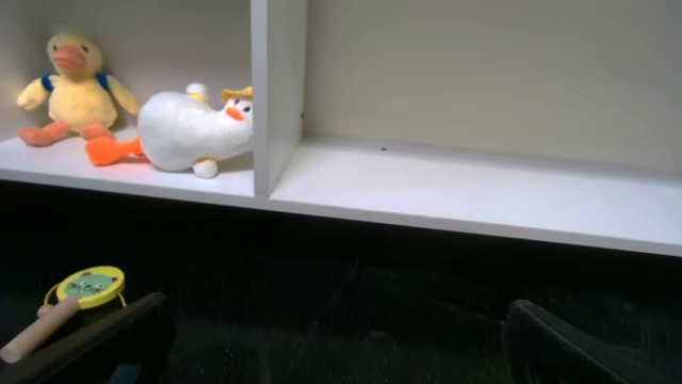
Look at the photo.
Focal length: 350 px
Operator: If this photo were rotated 180 degrees, would the white duck seen at (193, 134) end up right of centre?
Robot: Yes.
Operator: If some code reports x(the white duck seen at (193, 134)) > x(the yellow plush duck seen at (79, 86)) for this photo, which way across the image, right or left, does its x-axis run?
Robot: Right.
Operator: If this photo were turned upside down, which would then appear higher in it: the small green-faced rattle drum seen at (93, 286) or the yellow plush duck seen at (79, 86)?
Robot: The small green-faced rattle drum.
Operator: If we cropped this photo down to only its right half, would the yellow plush duck seen at (79, 86) still be in it?
Robot: No.
